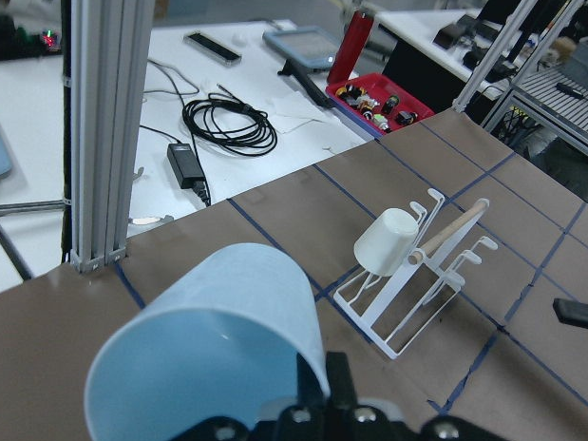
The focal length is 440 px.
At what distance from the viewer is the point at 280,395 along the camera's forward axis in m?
0.18

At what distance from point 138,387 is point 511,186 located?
3.934 ft

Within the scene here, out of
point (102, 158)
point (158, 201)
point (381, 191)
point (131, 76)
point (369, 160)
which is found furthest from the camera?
point (369, 160)

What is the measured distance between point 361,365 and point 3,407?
0.43m

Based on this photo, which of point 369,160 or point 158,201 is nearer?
point 158,201

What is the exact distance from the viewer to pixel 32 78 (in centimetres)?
94.4

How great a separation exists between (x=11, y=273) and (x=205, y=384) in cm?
57.7

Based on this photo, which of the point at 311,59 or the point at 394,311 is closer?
the point at 394,311

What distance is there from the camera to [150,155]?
903mm

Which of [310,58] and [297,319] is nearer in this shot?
[297,319]

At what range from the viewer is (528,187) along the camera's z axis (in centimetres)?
119.7

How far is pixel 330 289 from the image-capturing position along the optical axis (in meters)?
0.71

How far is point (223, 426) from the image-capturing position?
0.10 meters

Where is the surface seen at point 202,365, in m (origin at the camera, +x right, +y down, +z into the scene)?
(-0.039, 0.062, 0.189)

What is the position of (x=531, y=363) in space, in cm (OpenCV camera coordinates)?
(40.2, 24.2, 74.4)

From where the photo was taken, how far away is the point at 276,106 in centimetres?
119.6

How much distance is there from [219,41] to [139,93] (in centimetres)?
99.7

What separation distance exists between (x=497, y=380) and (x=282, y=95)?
35.14 inches

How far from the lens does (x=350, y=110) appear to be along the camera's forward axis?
126.0 cm

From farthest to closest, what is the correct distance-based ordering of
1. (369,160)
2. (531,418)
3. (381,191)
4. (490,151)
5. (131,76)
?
(490,151)
(369,160)
(381,191)
(531,418)
(131,76)

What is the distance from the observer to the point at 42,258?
0.66 metres

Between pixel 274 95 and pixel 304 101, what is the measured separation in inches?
3.66

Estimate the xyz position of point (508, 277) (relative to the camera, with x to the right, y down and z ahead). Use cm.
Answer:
(43.4, 11.4, 89.1)
